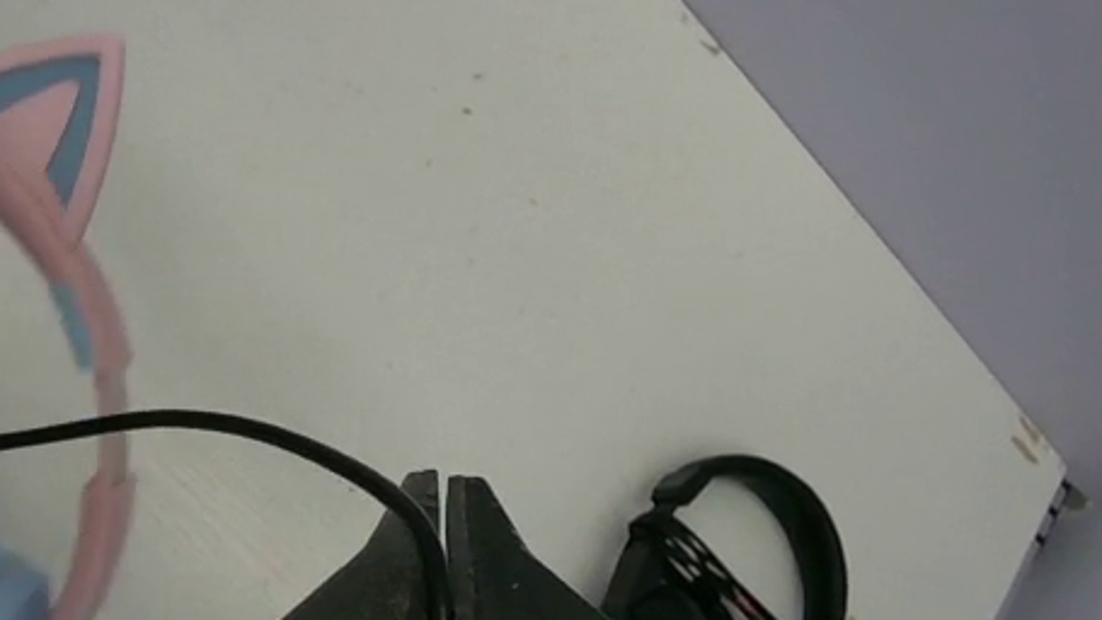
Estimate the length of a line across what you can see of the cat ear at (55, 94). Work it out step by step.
True size ≈ 3.8 cm
Edge pixels: (2, 154), (107, 37)
Apparent size = √((107 - 2)² + (154 - 37)²) = 157 px
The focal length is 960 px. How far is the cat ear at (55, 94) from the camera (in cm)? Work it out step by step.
Depth = focal length × true size / apparent size = 960 × 3.8 / 157 = 23.2 cm
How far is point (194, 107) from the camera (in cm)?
52.9
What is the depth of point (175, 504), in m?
0.483
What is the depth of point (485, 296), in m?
0.578
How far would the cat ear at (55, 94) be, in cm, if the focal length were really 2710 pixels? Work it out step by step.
Depth = focal length × true size / apparent size = 2710 × 3.8 / 157 = 65.6 cm
